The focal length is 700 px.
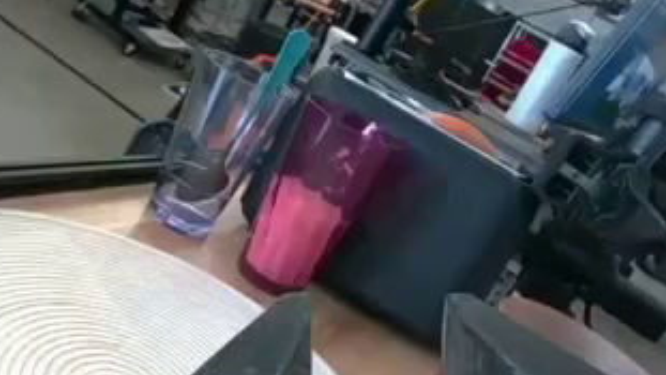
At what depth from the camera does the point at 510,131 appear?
4.363ft

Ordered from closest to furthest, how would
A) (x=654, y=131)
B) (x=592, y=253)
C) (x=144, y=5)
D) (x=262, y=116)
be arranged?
(x=262, y=116) < (x=654, y=131) < (x=592, y=253) < (x=144, y=5)

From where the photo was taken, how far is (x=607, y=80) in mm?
1055

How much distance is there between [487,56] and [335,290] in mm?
4236

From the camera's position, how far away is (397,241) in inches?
24.37

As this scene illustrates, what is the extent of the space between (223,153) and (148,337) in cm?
18.9

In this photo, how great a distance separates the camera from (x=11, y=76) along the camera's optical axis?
309.1 centimetres

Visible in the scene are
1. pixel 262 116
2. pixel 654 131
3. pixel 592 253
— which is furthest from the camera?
pixel 592 253

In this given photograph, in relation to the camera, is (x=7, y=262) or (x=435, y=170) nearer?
(x=7, y=262)

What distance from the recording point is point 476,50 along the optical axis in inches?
182.86

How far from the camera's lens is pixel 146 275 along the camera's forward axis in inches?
19.65

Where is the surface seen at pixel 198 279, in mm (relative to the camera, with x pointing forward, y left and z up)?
(531, 104, -71)

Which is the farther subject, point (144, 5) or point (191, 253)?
point (144, 5)

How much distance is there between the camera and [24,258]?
17.41 inches

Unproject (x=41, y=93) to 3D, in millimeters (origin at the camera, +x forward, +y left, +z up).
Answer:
(3081, 1306, 422)

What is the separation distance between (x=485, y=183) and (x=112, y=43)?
13.512ft

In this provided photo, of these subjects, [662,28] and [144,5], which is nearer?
[662,28]

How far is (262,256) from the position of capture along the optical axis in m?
0.578

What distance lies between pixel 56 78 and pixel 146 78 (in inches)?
29.75

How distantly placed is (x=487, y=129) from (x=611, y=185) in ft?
2.068

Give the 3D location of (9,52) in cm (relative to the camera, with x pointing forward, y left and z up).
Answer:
(335.6, 158.2, 65.9)

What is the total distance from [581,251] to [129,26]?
4168mm

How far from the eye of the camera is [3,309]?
38.6 centimetres
